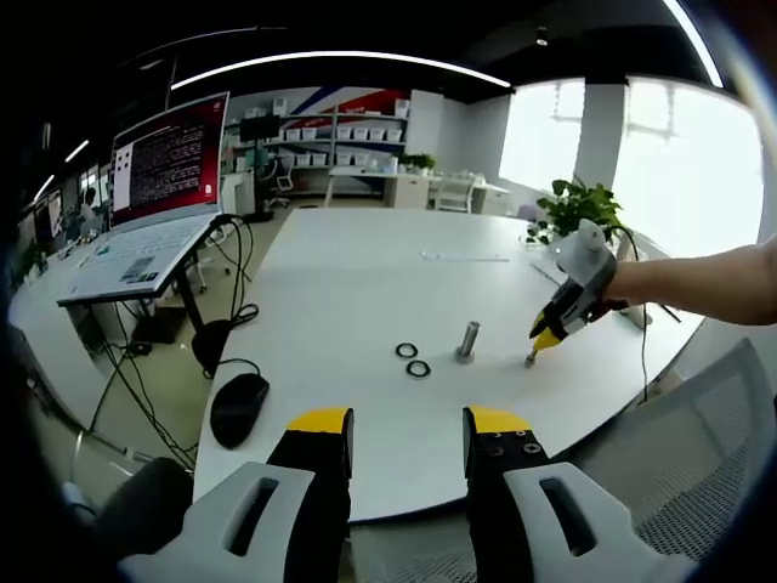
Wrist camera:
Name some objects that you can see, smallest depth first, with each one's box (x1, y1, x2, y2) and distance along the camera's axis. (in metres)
1. black computer mouse: [210, 373, 270, 449], 0.234 m
2. metal bolt: [454, 322, 481, 364], 0.391 m
3. green potted plant: [526, 177, 622, 245], 0.870 m
4. white chair: [432, 177, 475, 214], 3.235 m
5. white storage bin: [395, 100, 410, 118], 4.284 m
6. white storage bin: [336, 126, 352, 140], 4.359 m
7. white storage bin: [336, 153, 352, 166], 4.581 m

